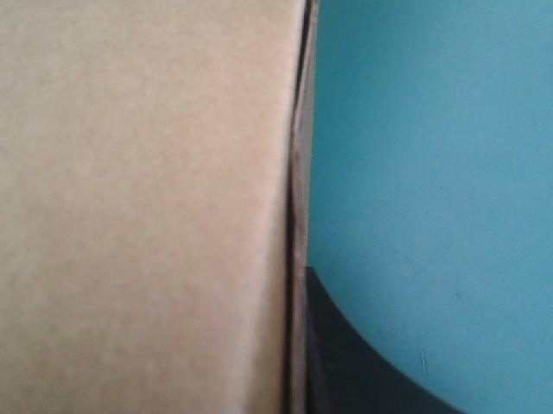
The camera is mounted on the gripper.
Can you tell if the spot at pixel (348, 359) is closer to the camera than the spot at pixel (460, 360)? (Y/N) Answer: Y
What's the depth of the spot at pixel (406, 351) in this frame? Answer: 21.4cm.
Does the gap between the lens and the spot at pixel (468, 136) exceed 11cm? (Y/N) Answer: Y
